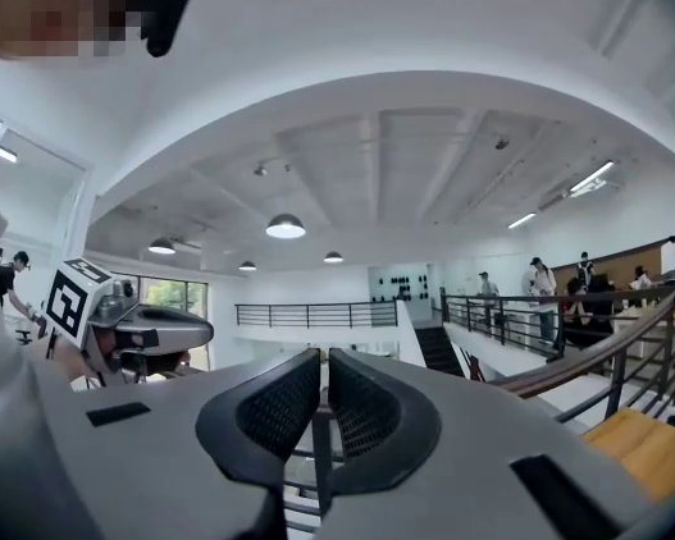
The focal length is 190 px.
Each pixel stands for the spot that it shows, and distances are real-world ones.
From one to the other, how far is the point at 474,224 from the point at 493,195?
1900mm

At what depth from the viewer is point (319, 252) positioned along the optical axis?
6583 millimetres

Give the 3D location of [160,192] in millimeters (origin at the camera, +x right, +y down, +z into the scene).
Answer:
(-3571, -1492, 2896)

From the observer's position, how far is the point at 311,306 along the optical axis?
685.8 centimetres

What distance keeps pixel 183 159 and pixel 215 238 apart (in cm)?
490.2

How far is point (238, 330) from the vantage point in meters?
7.014

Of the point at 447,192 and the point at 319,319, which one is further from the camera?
the point at 319,319

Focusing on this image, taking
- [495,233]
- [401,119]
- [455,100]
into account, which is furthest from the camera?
[495,233]

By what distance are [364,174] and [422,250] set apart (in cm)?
370.0

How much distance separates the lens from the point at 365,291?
6.767m

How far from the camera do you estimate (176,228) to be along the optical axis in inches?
170.54

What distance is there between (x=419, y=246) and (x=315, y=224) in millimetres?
3547

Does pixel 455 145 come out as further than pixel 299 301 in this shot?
No

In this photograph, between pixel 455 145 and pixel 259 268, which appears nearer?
pixel 455 145

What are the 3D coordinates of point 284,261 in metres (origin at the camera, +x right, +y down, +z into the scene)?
(-1.828, -0.277, 6.630)

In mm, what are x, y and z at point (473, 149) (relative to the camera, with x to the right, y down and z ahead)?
(2455, -2106, 2691)

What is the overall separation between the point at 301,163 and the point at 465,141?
9.485 feet

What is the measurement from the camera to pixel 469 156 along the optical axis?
9.588 ft

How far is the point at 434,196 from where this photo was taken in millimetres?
4330

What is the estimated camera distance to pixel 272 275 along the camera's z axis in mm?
7085

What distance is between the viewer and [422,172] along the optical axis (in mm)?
3660

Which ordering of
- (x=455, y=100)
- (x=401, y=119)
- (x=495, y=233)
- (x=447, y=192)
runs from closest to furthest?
(x=455, y=100) → (x=401, y=119) → (x=447, y=192) → (x=495, y=233)

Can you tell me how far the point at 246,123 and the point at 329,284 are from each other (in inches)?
244.73
